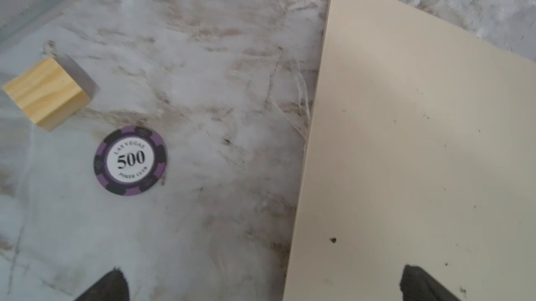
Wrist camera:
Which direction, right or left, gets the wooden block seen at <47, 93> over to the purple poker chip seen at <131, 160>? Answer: right
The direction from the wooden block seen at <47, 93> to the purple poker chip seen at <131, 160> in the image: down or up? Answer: down
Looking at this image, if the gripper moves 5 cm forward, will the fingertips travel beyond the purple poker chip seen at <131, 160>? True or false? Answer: false
